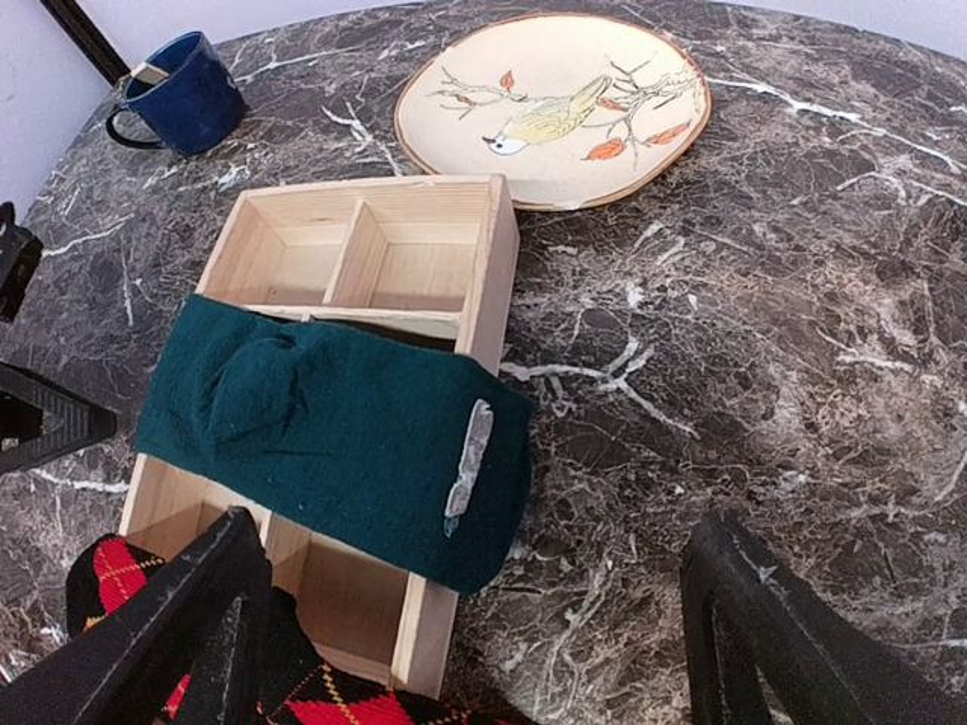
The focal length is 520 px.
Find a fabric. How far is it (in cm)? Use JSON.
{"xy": [334, 423], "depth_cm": 19.6}
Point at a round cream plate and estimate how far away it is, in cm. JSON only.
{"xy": [579, 106], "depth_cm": 30.2}
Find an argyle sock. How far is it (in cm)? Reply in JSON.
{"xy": [304, 691], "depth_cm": 13.9}
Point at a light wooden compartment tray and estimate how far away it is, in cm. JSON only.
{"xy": [408, 257], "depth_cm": 29.1}
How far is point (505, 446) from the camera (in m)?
0.199
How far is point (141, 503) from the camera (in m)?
0.214
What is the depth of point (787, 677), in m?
0.046
